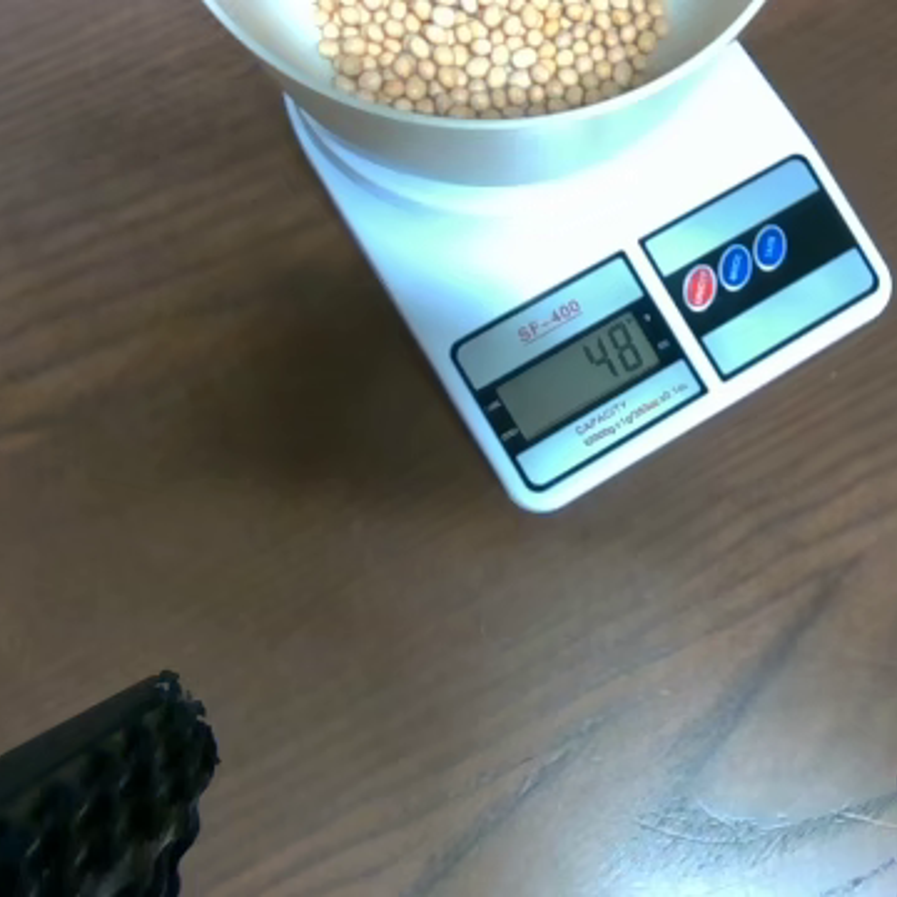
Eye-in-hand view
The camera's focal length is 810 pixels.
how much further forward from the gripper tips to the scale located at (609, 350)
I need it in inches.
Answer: 7.3 in
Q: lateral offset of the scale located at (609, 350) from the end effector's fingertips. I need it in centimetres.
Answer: right: 1.5 cm
